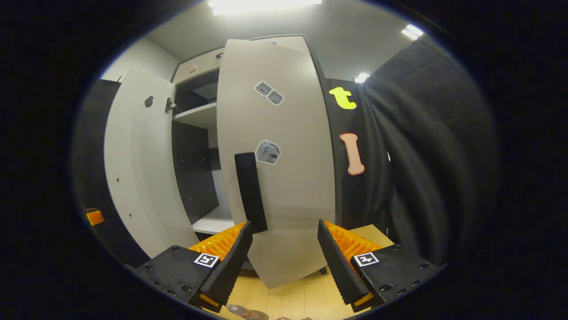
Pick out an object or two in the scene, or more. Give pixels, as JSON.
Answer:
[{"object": "pale wooden counter", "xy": [306, 298]}]

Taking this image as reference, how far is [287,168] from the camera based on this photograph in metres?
0.317

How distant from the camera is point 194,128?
506mm

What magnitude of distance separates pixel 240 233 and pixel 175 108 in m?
0.511

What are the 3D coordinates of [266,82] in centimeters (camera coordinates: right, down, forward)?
(-4.5, -22.7, 29.5)

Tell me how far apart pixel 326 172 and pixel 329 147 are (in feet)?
0.223

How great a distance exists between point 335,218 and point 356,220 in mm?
693

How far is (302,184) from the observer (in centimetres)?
32.5

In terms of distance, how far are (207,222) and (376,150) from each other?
44.57 inches

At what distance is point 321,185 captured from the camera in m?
0.331

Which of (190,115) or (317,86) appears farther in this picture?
(190,115)

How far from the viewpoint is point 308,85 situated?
1.002 feet

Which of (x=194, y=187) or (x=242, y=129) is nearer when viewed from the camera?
(x=242, y=129)

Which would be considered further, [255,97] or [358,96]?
[358,96]

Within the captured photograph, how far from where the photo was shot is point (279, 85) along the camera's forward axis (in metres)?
0.299

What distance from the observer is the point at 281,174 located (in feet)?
1.040

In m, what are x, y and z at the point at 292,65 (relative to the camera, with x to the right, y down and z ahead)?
(0.021, -0.301, 0.297)

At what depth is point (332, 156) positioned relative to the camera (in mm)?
328
